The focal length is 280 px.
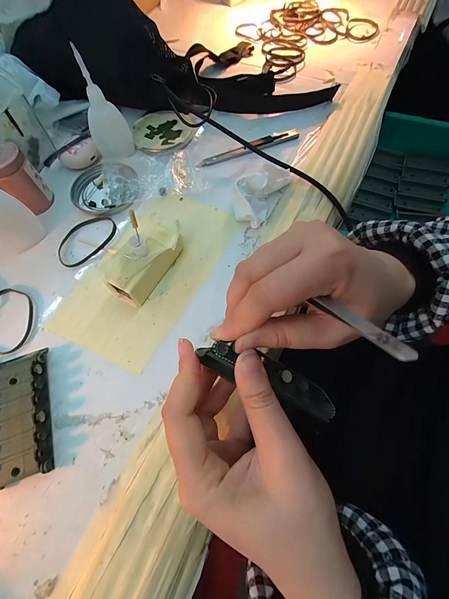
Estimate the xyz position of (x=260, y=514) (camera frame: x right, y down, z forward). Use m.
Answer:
(0.017, 0.101, 0.134)

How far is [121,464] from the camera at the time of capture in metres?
0.210

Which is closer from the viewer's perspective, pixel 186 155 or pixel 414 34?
pixel 186 155

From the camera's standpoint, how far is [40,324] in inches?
10.26

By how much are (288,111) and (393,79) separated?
0.176 meters

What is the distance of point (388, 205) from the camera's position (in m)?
0.580

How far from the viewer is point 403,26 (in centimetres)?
45.8

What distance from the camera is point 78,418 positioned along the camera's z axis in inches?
8.87

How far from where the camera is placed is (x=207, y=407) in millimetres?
202

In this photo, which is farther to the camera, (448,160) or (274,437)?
(448,160)

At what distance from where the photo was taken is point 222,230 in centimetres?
29.4

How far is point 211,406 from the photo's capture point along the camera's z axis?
203 millimetres

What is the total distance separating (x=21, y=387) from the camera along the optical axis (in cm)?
22.3

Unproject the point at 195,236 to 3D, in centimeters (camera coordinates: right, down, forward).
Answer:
(-3.1, -6.7, 29.0)

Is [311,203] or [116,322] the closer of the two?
[116,322]

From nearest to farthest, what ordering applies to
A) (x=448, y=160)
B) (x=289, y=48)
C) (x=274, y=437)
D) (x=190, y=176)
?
(x=274, y=437)
(x=190, y=176)
(x=289, y=48)
(x=448, y=160)

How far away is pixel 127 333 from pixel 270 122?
0.325 metres

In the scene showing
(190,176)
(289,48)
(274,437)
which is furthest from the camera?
(289,48)

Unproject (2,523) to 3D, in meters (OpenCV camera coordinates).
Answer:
(-0.158, 0.159, 0.200)

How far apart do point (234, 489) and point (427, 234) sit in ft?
0.646

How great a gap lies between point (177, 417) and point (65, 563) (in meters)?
0.145

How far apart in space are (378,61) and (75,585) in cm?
68.5

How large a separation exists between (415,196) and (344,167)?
0.380m
